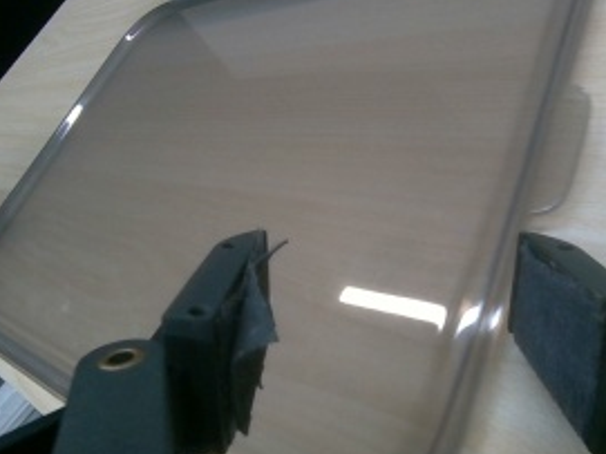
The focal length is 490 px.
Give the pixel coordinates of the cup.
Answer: Not in the image.
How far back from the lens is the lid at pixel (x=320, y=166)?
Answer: Roughly 18.9 cm.
